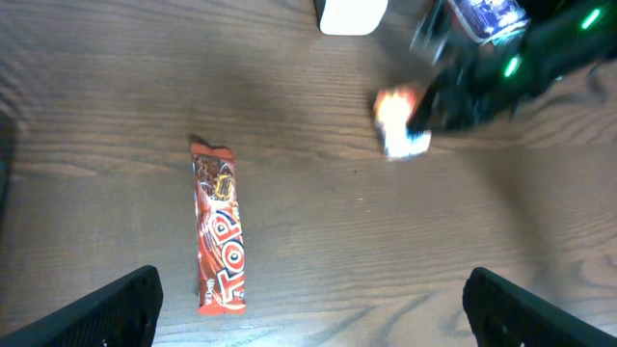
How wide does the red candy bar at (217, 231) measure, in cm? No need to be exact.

about 4cm

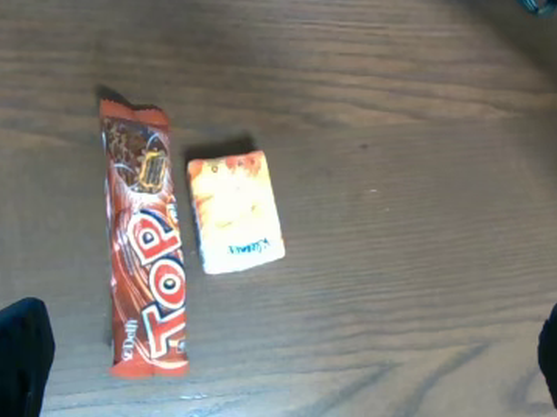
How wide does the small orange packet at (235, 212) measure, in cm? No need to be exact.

about 5cm

